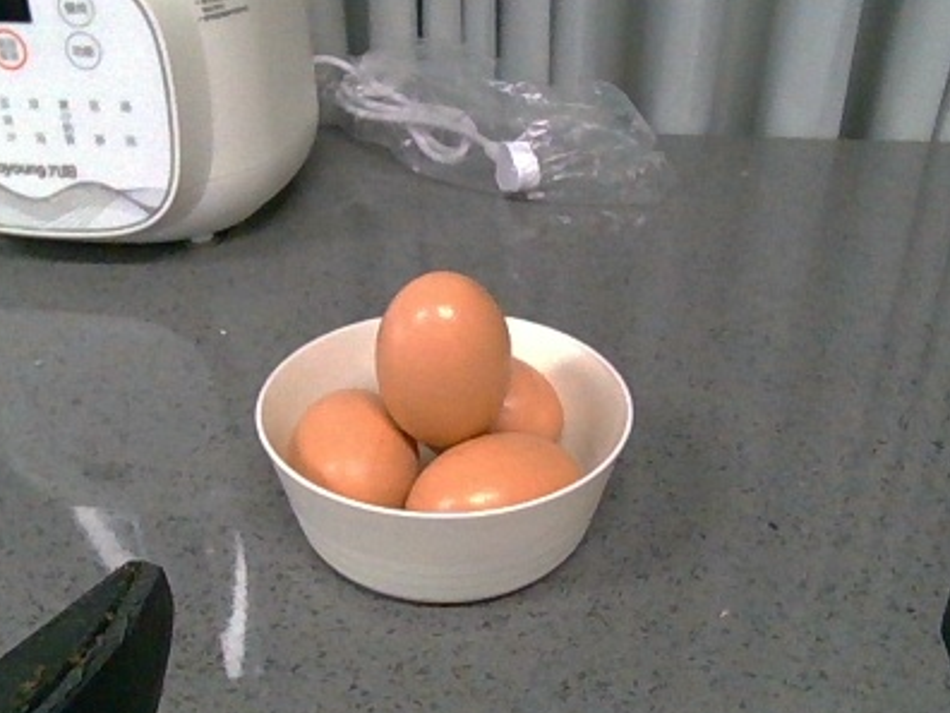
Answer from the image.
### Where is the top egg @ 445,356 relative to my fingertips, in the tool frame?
Shift 14 millimeters to the left, 65 millimeters down and 168 millimeters forward.

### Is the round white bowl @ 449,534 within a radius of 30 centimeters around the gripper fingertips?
Yep.

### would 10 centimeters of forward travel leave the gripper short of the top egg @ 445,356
Yep.

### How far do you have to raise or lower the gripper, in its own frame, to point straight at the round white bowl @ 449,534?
The gripper should go 97 millimeters down.

